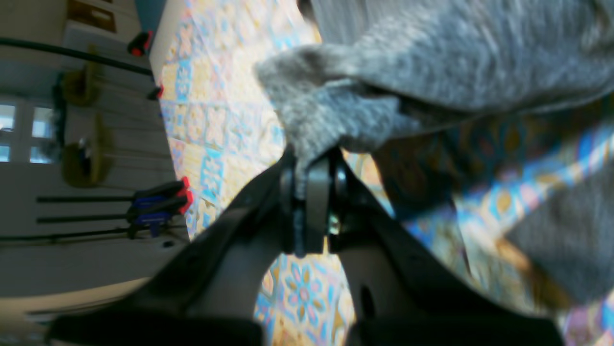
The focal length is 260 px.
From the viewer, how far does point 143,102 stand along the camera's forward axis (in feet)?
7.437

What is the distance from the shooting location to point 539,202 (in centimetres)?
17.1

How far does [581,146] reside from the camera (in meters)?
0.157

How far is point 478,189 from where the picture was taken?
0.642 feet

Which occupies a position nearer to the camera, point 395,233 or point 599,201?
point 395,233

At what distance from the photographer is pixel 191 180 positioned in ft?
1.824

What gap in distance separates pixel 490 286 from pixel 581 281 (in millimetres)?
51

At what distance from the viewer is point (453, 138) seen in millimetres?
208

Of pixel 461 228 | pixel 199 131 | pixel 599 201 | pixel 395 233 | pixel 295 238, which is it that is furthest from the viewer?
pixel 199 131

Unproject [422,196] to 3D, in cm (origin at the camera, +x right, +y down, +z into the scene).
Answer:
(9.6, 1.8, 22.5)

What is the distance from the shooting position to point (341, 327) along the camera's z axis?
0.277 m

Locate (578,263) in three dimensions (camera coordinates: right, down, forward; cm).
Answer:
(16.5, 5.4, 15.8)

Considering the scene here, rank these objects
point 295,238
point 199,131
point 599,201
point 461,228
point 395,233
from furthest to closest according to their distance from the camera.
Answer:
point 199,131 → point 461,228 → point 599,201 → point 295,238 → point 395,233

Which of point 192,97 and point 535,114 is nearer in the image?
point 535,114

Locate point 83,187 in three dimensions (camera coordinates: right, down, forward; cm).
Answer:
(-160.4, 8.2, 181.0)

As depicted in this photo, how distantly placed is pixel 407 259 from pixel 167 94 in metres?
0.767

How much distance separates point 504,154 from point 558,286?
3.55 inches

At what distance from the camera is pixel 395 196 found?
243 mm

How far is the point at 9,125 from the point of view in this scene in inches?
70.18

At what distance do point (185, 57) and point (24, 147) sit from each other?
6.805 ft

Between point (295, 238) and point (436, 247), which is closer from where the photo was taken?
point (295, 238)

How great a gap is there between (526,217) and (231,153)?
1.312 ft

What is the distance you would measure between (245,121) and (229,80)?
0.312ft
